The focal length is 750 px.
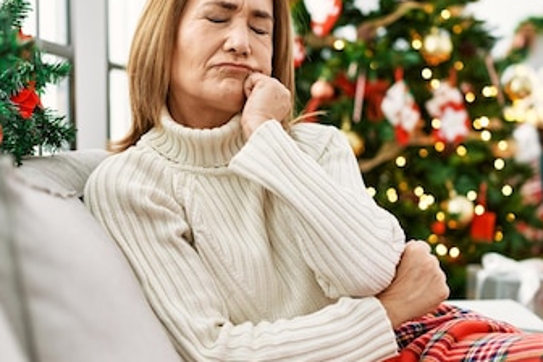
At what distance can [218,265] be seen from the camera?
109 centimetres

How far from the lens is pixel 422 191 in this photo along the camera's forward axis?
2.88 metres

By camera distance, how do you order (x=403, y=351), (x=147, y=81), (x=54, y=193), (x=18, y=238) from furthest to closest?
1. (x=147, y=81)
2. (x=403, y=351)
3. (x=54, y=193)
4. (x=18, y=238)

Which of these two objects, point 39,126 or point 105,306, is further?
point 39,126

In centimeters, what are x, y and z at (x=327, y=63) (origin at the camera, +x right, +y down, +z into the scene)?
(21, -44, 285)

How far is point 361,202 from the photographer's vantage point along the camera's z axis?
3.70 feet

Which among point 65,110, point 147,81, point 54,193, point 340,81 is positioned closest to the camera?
point 54,193

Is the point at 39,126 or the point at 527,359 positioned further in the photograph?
the point at 39,126

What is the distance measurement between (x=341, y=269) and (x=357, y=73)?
1.88 metres

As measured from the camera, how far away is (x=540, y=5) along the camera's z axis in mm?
3888

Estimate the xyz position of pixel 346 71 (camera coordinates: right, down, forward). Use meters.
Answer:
(0.29, -0.42, 2.87)

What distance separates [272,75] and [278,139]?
13.2 inches

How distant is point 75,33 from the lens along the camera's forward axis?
7.82 feet

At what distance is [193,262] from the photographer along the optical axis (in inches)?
40.9

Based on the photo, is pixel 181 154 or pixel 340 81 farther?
pixel 340 81

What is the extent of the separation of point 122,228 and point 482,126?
2.20 metres

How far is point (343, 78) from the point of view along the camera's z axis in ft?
9.53

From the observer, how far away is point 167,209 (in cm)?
109

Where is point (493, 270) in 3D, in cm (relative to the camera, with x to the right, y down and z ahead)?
(80, 32, 268)

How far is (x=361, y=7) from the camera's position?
290 cm

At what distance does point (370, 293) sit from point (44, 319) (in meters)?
0.55

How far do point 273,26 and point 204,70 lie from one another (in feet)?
0.74

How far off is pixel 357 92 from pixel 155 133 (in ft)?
5.56
